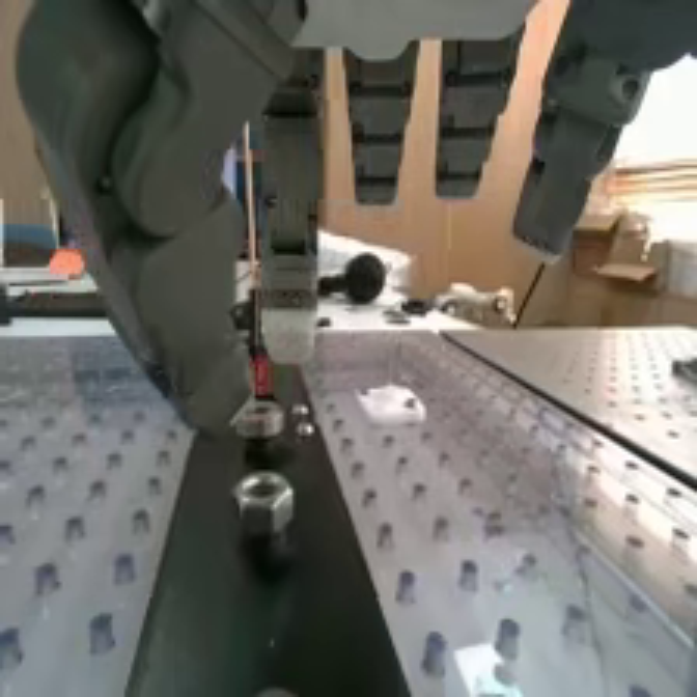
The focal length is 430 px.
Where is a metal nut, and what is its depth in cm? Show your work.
Location: (266, 499)
Edge pixels: (241, 510), (292, 497)
Size in pixels = √((292 - 241)² + (510 - 497)²) = 53 px
Physical size ≈ 1.7 cm
Distance from the camera = focal length × physical size / size in pixels = 430 × 1.7 / 53 = 13.8 cm
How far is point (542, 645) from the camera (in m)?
0.130
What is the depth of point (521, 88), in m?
2.835
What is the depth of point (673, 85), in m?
2.775
